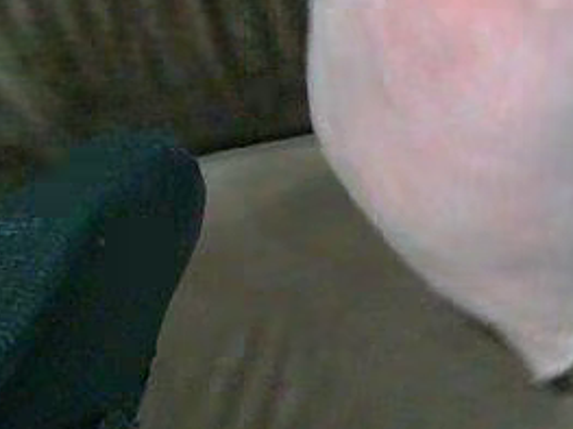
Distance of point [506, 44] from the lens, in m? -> approximately 0.389 m
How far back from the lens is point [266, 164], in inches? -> approximately 29.1 in
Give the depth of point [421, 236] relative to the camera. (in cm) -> approximately 49.8 cm
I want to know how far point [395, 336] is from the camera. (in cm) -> approximately 58.5 cm
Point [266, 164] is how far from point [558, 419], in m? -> approximately 0.320 m
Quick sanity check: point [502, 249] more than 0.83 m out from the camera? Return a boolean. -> false
